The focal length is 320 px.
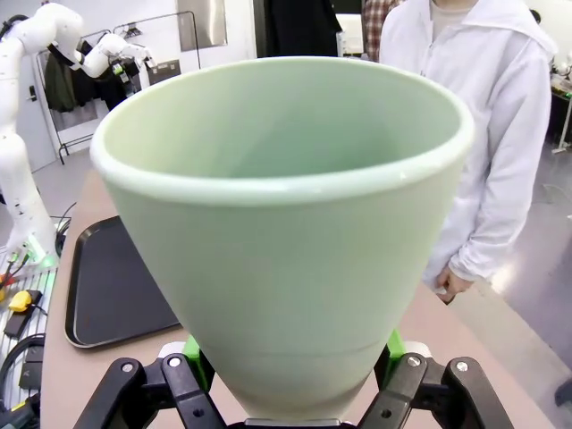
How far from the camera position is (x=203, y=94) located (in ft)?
0.311

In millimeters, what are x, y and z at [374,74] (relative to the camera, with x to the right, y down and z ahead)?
(27, -46, 89)

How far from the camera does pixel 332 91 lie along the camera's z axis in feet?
0.326

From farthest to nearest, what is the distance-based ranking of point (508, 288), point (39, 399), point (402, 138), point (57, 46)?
1. point (508, 288)
2. point (57, 46)
3. point (39, 399)
4. point (402, 138)

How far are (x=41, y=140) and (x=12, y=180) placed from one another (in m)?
3.706

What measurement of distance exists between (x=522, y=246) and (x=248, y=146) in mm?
2332

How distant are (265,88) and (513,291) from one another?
76.84 inches

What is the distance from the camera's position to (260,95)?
103 mm

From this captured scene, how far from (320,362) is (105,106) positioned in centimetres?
432.6

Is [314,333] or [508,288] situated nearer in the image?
[314,333]

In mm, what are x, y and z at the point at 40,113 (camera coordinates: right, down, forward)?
(-3096, -1392, 3045)

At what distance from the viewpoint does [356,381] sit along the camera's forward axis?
9.6 centimetres

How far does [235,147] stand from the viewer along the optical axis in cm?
11.0

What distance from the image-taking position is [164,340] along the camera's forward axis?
401 mm

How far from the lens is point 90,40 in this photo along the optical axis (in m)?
2.909

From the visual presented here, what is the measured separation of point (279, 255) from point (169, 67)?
4.230 meters

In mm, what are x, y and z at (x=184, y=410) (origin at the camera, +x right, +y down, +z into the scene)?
(-29, 52, 77)

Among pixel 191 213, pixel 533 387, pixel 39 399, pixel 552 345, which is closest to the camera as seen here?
pixel 191 213

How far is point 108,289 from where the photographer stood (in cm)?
47.9

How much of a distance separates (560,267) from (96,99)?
4895mm

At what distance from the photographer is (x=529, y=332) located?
1262 millimetres

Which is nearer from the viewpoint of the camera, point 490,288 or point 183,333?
point 183,333

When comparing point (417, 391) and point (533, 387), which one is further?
point (533, 387)
